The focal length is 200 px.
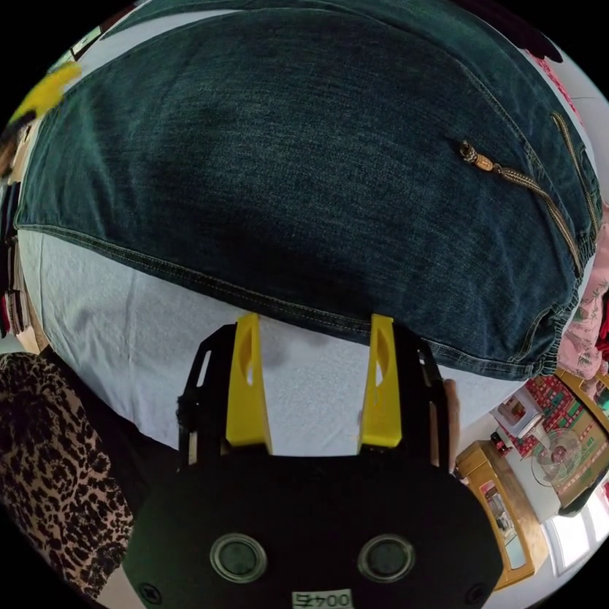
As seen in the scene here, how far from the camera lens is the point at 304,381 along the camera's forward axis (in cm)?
18.6

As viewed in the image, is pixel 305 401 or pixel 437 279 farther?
pixel 305 401

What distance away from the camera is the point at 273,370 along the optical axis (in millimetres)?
183

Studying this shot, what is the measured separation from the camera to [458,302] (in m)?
0.140

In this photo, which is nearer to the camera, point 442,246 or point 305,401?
point 442,246

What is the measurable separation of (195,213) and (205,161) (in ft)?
0.131

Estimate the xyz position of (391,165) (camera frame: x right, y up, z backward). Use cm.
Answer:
(5.9, 10.0, -11.7)

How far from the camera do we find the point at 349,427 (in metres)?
0.206

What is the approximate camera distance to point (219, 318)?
16.6cm

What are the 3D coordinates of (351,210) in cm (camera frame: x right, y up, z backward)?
(3.2, 6.5, -13.0)

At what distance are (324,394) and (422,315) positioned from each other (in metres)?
0.121

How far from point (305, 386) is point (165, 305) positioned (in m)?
0.156

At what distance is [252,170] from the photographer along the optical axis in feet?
0.404

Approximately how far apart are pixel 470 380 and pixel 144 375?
1.316 feet

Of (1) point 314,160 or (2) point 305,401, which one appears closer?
(1) point 314,160

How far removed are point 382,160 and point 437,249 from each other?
0.252 feet

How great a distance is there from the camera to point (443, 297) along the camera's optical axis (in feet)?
0.463

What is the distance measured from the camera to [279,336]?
0.558 ft

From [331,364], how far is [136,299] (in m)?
0.205

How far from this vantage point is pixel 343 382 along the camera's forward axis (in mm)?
184

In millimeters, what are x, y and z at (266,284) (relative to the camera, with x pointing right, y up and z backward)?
(-28, 15, -151)
